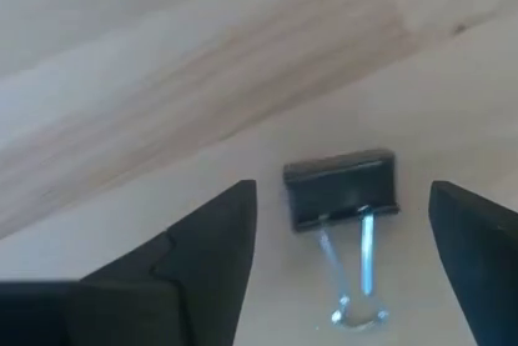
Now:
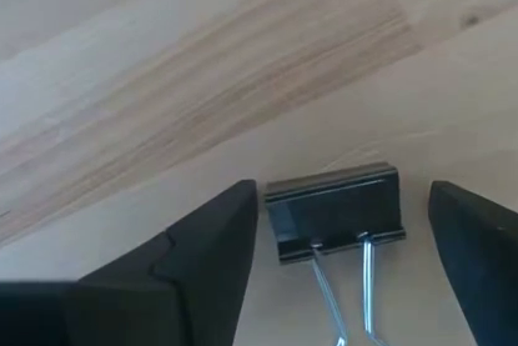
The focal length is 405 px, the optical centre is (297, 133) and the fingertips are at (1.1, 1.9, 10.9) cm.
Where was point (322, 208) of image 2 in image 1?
[329, 186]
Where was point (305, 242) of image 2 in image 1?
[315, 215]
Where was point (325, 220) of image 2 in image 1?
[331, 196]
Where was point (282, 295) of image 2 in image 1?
[295, 259]
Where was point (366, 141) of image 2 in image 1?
[366, 130]
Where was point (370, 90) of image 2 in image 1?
[369, 88]
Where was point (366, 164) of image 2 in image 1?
[367, 149]
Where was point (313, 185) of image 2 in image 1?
[323, 167]
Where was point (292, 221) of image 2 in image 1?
[304, 197]
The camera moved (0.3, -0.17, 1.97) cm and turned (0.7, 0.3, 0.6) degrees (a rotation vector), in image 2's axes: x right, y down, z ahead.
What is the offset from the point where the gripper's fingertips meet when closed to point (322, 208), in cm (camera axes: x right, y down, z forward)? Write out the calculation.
Match in image 1: (329, 186)
Lens distortion: small, but there's too little parallax to triangulate reliably
Depth by eye ≈ 10.0 cm
Right of the camera = (x − centre x) × depth ÷ focal length = (322 − 297) × 10.0 ÷ 405 = 0.6 cm
Down from the camera = (y − centre y) × depth ÷ focal length = (208 − 133) × 10.0 ÷ 405 = 1.9 cm
From the fingertips = (right, down, depth) − fingertips = (0.6, 1.9, 10.0) − (1.1, 1.9, 10.9) = (-0.5, 0.0, -0.9) cm
Would closing now pinch that exact spot? yes
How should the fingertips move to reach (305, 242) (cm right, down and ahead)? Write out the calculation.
Match in image 1: (315, 215)
Lens distortion: small
With the camera's turn undone = (315, 215) rotated by (-0.7, -0.3, -0.6) degrees = (314, 220)
Parallax in y = 220 − 242 = -22 px
Pixels from centre = 220 − 133 = 87 px
Depth = (focal length × move down − pixels from centre × move ahead) ÷ parallax = (405 × (-0.17) − 87 × 1.97) ÷ (-22) = (-68.85 − 171.39) ÷ (-22) = -240.24 ÷ (-22) = 10.9 cm
Right of the camera = (x − centre x) × depth ÷ focal length = (305 − 297) × 10.9 ÷ 405 = 0.2 cm
Down from the camera = (y − centre y) × depth ÷ focal length = (242 − 133) × 10.9 ÷ 405 = 2.9 cm
From the fingertips = (right, down, depth) − fingertips = (0.2, 2.9, 10.9) − (1.1, 1.9, 10.9) = (-0.9, 1.0, 0.0) cm
Would closing now pinch that exact spot? maybe
